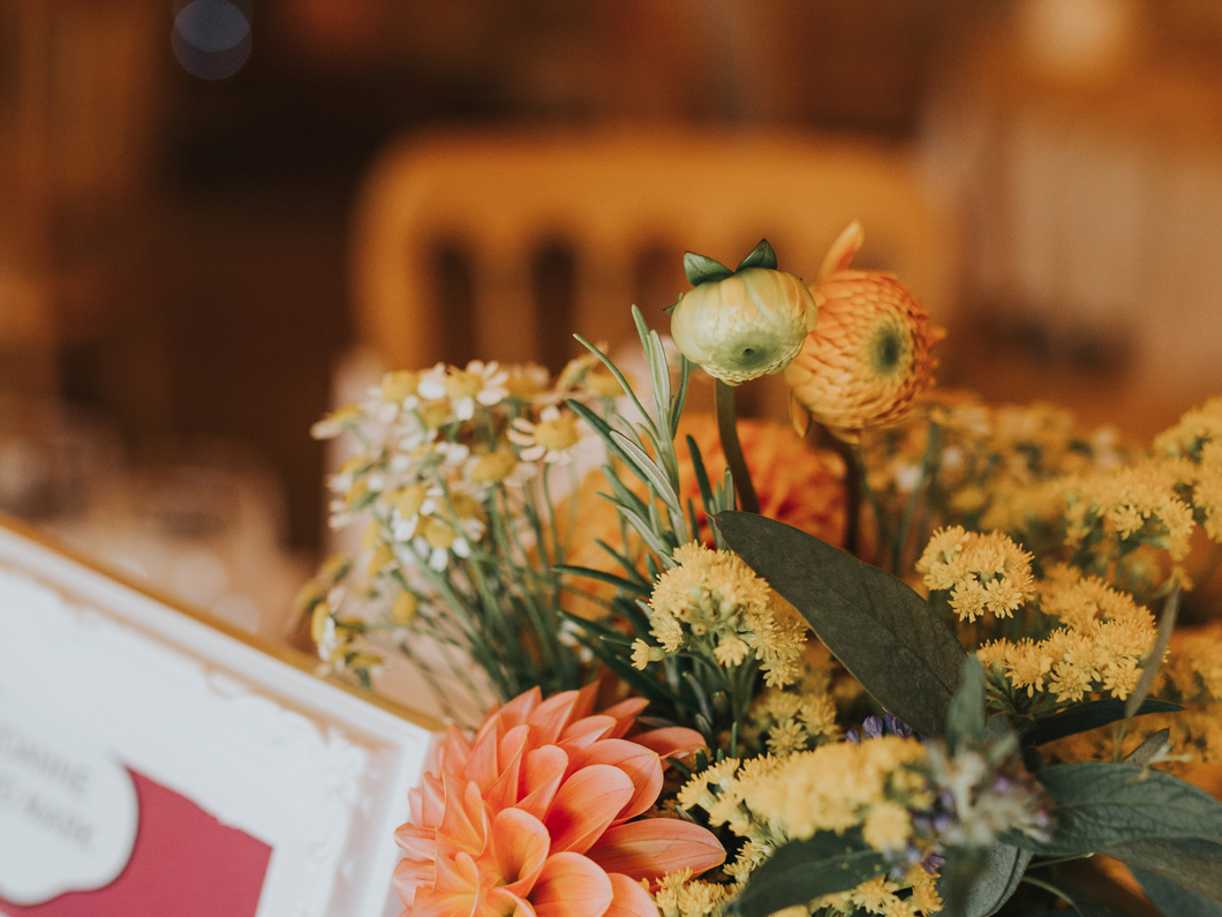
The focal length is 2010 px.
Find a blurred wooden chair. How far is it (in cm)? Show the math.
Position in the image: (609, 230)
Edge pixels: (352, 261), (932, 195)
Apparent size = sqrt((932 - 352)**2 + (261 - 195)**2) = 584 px
True size ~ 35.4 cm
Depth = focal length * true size / apparent size = 2010 * 35.4 / 584 = 121.8 cm
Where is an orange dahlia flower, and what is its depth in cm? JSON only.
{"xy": [556, 912], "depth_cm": 36.2}
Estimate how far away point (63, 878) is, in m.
0.473
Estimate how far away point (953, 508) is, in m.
0.462
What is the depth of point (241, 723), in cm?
44.0
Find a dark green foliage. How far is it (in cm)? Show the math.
Position in the image: (859, 617)
Edge pixels: (728, 513), (951, 698)
Apparent size = sqrt((951 - 728)**2 + (698 - 513)**2) = 290 px
True size ~ 5.2 cm
Depth = focal length * true size / apparent size = 2010 * 5.2 / 290 = 36.0 cm
